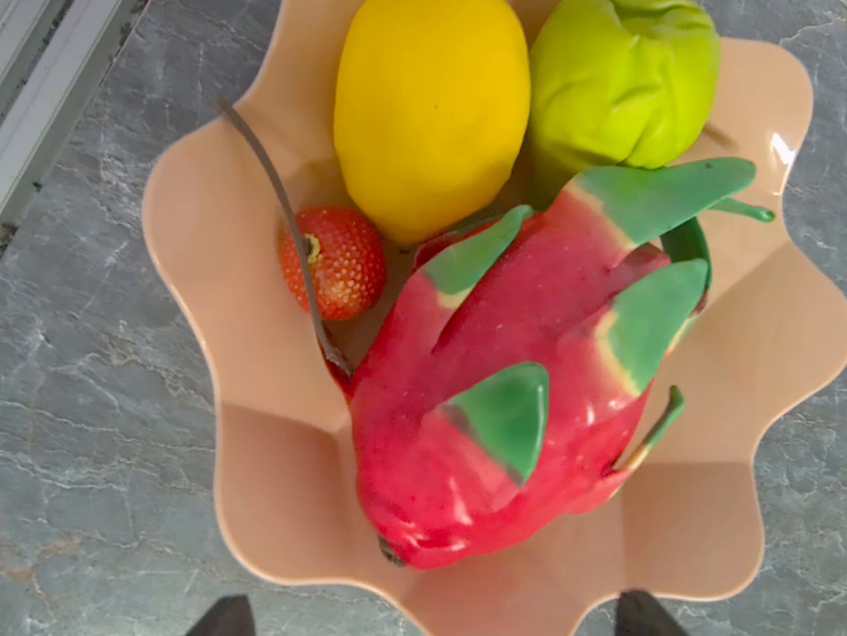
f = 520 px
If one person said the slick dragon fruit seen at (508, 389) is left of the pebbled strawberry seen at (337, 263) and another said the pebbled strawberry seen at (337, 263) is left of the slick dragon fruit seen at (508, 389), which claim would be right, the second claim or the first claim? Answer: the second claim
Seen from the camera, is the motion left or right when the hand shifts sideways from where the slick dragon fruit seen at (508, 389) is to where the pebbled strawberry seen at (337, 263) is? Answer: left
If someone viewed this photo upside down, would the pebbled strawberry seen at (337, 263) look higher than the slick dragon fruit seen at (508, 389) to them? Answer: no
